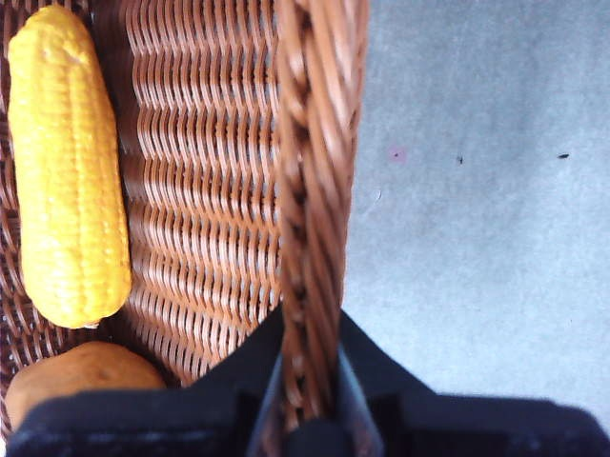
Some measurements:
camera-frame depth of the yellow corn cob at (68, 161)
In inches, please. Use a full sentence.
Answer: The estimated depth of the yellow corn cob at (68, 161) from the camera is 7.6 inches.
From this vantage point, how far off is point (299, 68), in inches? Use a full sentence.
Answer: Looking through the camera, point (299, 68) is about 3.4 inches away.
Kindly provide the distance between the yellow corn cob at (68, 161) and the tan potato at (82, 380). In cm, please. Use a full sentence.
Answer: distance from the yellow corn cob at (68, 161) to the tan potato at (82, 380) is roughly 10.5 centimeters
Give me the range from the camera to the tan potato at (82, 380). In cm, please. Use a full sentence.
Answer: The camera is separated from the tan potato at (82, 380) by 20.9 centimeters.
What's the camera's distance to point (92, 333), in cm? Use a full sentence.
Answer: The distance between the lens and point (92, 333) is 24.7 centimeters.
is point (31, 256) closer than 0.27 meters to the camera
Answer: Yes
